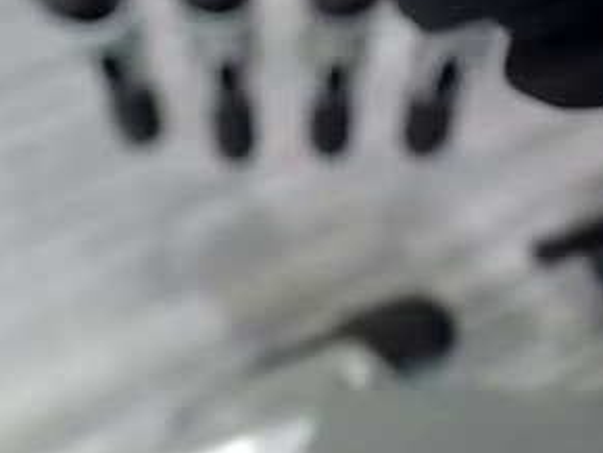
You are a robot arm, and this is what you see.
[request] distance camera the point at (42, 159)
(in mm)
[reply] Around 562 mm
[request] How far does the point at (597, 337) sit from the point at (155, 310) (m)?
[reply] Around 0.390 m
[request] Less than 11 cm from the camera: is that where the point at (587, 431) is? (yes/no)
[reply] No
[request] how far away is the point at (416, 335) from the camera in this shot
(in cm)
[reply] Around 56.2 cm
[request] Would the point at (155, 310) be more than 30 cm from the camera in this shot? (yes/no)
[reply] Yes
